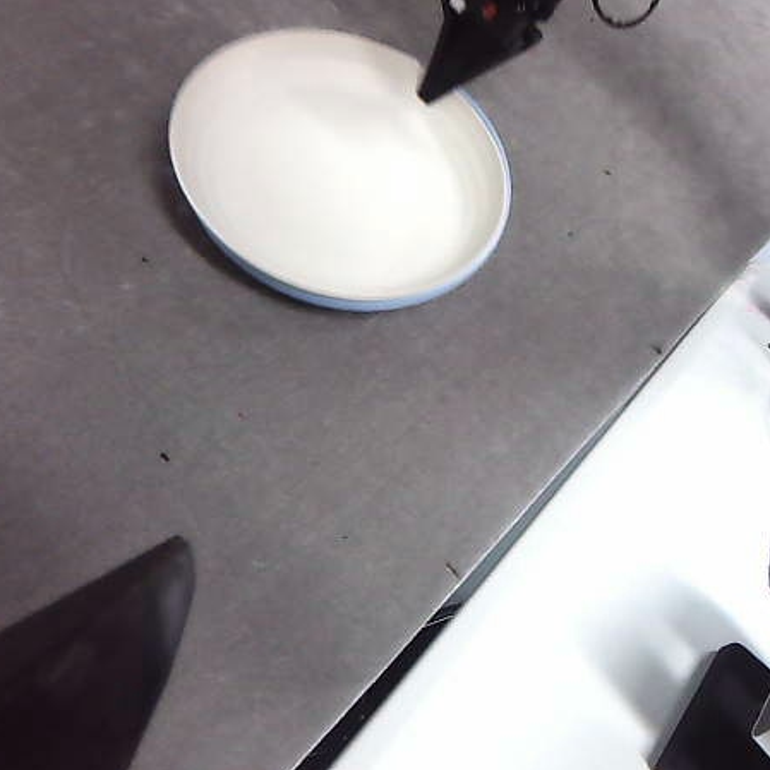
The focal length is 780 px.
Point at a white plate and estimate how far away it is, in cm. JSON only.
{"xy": [328, 162], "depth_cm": 51.5}
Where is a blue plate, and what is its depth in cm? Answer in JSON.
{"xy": [335, 297], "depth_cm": 45.5}
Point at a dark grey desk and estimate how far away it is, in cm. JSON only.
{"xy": [609, 162], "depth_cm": 62.8}
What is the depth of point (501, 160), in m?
0.542
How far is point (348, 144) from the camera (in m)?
0.529
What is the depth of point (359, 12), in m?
0.618
